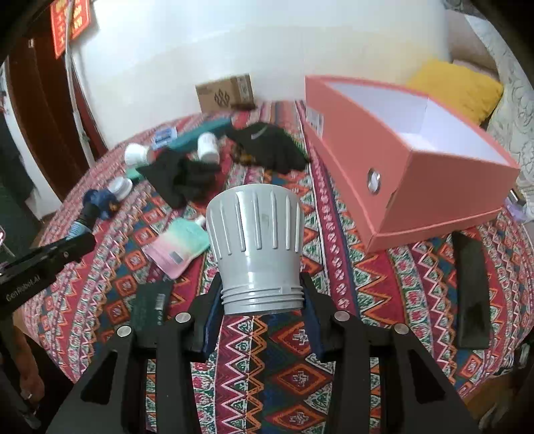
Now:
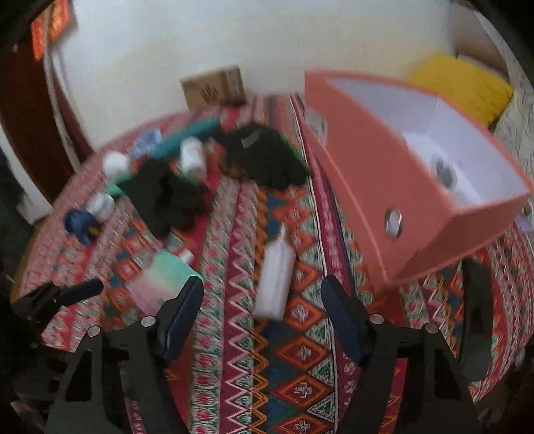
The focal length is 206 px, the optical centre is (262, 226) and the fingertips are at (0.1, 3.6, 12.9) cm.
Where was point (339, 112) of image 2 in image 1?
[331, 106]
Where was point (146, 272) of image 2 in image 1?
[161, 234]
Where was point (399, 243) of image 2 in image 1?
[379, 195]
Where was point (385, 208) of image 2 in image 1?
[368, 170]
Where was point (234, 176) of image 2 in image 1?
[243, 163]
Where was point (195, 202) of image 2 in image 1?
[209, 179]
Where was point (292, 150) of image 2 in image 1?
[294, 142]
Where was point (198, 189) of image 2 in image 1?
[213, 168]
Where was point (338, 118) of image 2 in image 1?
[331, 111]
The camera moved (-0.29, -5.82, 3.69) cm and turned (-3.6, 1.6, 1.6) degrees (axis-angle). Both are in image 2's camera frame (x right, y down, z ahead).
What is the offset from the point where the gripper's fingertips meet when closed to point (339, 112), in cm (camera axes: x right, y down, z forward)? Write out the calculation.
In image 1: (331, 106)
Lens distortion: too large to triangulate
Depth by eye ≈ 20.4 cm
Right of the camera ≈ 9.1 cm
Down from the camera ≈ -13.5 cm
Offset = (right, down, depth) - fingertips = (9.1, -13.5, 20.4) - (0.1, 3.6, 12.9) = (9.0, -17.1, 7.5) cm
Between the fingers? no
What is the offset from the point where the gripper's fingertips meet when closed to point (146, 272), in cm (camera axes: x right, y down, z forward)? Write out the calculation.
In image 1: (161, 234)
Lens distortion: too large to triangulate
Depth by eye ≈ 22.4 cm
Right of the camera ≈ -14.6 cm
Down from the camera ≈ 5.8 cm
Offset = (right, down, depth) - fingertips = (-14.6, 5.8, 22.4) - (0.1, 3.6, 12.9) = (-14.7, 2.2, 9.5) cm
Between the fingers? no
